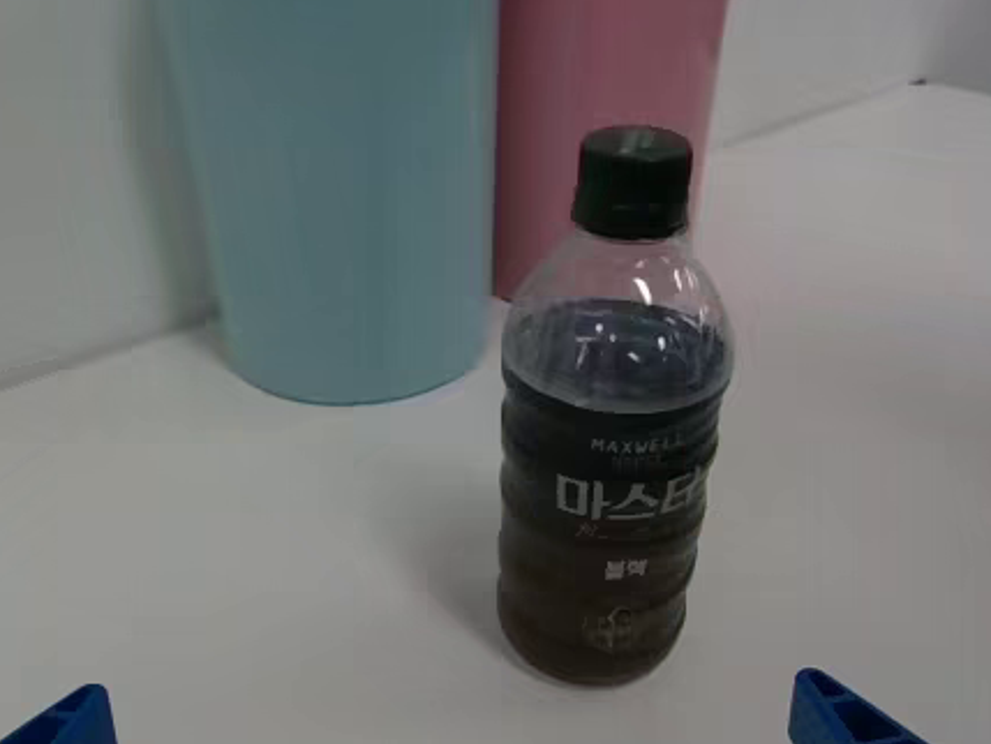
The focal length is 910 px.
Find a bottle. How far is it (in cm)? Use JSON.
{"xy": [615, 437], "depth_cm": 25.3}
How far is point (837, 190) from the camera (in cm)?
70.2
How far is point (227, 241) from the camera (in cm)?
43.5
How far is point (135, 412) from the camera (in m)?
0.471
